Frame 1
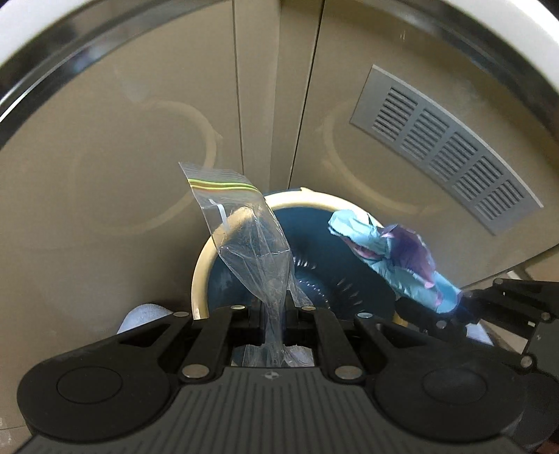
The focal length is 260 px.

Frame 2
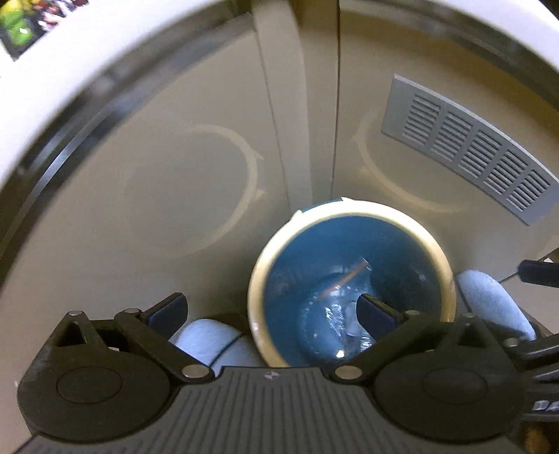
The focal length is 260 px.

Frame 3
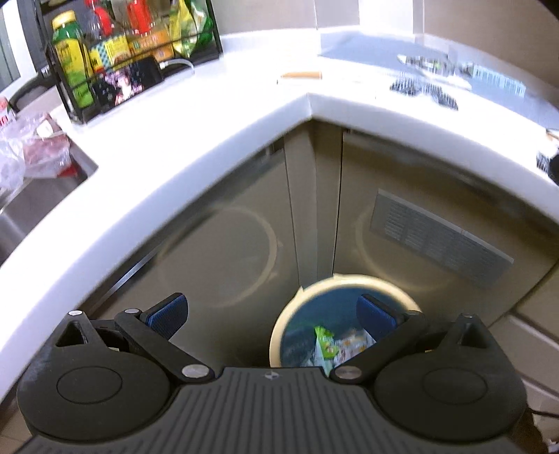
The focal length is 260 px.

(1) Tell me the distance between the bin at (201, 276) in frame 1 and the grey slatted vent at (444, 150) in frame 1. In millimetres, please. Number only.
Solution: 337
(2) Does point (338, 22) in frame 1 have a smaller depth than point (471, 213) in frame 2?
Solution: Yes
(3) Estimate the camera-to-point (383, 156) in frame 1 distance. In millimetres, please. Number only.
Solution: 291
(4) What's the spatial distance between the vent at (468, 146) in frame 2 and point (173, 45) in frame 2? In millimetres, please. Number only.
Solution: 283
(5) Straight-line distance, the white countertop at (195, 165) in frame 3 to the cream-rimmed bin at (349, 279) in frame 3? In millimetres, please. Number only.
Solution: 368
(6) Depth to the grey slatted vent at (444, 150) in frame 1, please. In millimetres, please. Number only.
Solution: 224
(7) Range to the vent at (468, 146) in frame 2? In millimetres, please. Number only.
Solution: 207
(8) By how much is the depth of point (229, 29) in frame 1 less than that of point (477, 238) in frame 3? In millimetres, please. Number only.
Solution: 107
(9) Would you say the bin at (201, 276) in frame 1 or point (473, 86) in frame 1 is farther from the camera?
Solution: bin at (201, 276) in frame 1
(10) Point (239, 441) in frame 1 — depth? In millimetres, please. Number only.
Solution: 38
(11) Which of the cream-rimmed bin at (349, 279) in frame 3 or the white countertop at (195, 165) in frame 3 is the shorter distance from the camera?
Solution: white countertop
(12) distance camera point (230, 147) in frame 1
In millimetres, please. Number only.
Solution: 302
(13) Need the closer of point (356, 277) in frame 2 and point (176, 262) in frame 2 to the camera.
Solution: point (176, 262) in frame 2
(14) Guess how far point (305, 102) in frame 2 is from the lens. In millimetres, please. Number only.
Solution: 311
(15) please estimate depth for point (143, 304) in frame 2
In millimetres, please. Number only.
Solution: 240
